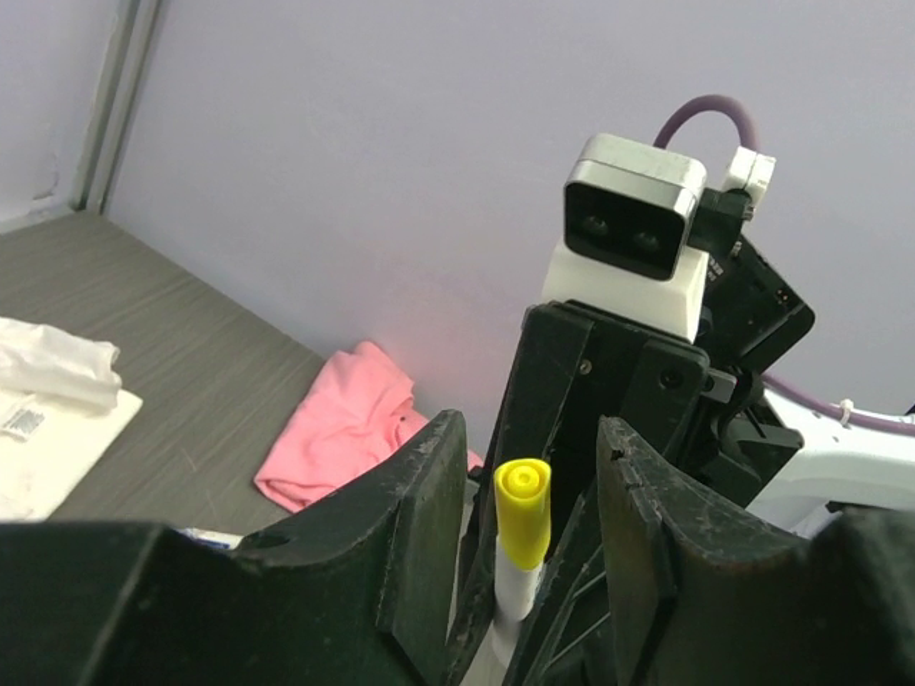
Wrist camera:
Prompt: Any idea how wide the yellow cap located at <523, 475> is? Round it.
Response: About 1 centimetre.

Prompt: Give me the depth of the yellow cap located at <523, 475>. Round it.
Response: About 13 centimetres.

